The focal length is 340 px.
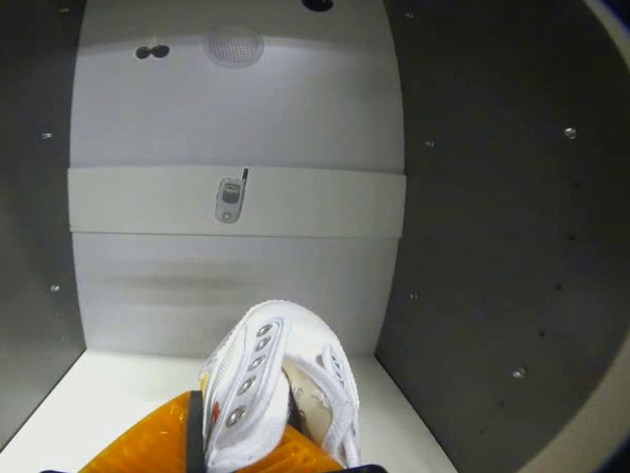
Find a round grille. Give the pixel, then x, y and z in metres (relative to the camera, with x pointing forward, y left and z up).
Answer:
[233,46], at (0.280, 0.064, 0.213)

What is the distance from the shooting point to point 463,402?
207mm

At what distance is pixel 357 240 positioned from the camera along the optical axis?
348mm

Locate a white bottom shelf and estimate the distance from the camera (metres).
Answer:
(104, 410), 0.209 metres

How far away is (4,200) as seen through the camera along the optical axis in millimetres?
166

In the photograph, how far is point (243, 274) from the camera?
0.33m

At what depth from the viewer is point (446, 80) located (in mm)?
246

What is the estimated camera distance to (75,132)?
260mm

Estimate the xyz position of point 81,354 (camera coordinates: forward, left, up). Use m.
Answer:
(0.291, 0.247, -0.153)

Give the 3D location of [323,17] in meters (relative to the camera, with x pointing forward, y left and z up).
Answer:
(0.294, -0.032, 0.262)

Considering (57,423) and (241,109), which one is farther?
(241,109)

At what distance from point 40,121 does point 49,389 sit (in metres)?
0.28

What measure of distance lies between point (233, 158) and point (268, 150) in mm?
34

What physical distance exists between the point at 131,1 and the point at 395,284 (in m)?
0.44

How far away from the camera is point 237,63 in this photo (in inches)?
11.20

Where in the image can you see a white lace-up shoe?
(279,379)

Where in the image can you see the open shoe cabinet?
(235,107)

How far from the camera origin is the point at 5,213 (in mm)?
167

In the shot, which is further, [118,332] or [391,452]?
[118,332]

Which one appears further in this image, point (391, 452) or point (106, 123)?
point (106, 123)

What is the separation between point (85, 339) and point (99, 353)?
0.086 feet
